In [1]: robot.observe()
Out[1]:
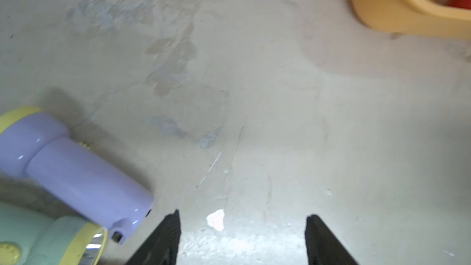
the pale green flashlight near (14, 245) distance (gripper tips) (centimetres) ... 16.8
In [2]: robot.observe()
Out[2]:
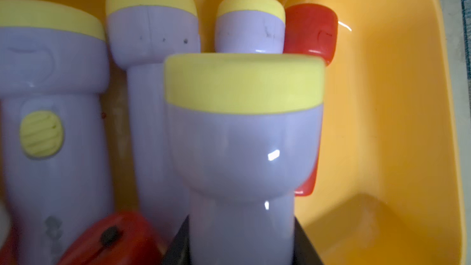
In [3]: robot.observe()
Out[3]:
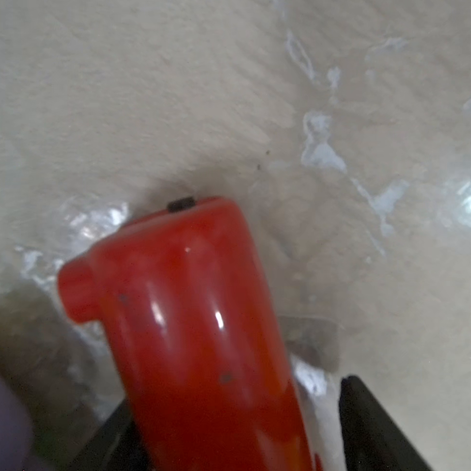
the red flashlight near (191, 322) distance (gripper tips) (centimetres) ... 4.9
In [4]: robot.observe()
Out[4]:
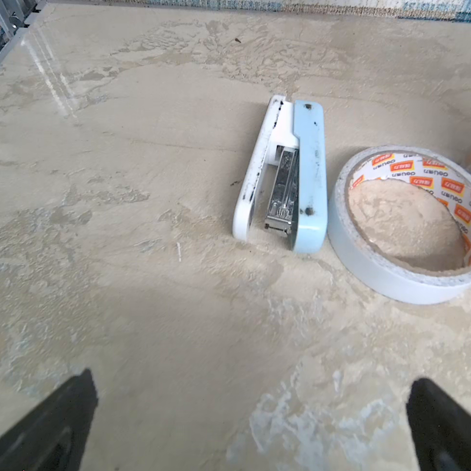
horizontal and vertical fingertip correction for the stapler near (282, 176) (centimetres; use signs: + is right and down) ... 1.6, -1.9
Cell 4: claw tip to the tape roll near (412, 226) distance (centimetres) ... 15.0
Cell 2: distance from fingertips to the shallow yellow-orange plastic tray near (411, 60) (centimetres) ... 17.9
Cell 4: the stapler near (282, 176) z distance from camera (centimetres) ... 19.0
